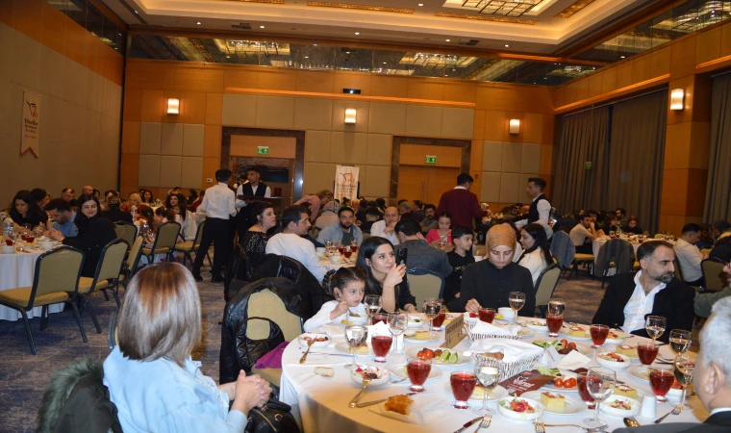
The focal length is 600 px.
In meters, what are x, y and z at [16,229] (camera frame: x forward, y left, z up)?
(6.03, 3.50, -0.13)

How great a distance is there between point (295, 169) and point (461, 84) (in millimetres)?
4797

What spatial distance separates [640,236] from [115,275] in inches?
332

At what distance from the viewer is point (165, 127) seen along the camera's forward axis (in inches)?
589

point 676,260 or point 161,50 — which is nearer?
point 676,260

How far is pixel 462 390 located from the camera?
73.4 inches

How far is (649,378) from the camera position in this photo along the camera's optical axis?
2.02m

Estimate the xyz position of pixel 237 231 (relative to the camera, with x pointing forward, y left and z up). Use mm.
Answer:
(9883, 2111, -245)

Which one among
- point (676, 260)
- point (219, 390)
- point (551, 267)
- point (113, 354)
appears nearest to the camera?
point (113, 354)

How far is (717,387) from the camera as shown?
4.49 ft

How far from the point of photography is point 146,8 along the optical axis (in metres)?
13.1

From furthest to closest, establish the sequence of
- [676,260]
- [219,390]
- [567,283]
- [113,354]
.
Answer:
1. [567,283]
2. [676,260]
3. [219,390]
4. [113,354]

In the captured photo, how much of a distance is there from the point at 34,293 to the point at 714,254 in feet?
21.1

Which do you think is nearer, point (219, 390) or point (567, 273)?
point (219, 390)

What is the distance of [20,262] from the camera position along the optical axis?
17.5ft

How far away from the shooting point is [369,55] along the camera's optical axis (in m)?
15.1

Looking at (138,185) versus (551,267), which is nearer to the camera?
(551,267)

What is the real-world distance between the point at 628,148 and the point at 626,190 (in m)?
0.90

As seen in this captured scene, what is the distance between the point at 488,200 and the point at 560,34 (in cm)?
438

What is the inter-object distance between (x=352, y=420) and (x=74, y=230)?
6.21 m

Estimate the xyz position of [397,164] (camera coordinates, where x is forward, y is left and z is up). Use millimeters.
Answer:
(15531, -832, 1354)

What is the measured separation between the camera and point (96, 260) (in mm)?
5957

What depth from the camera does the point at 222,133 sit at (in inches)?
592
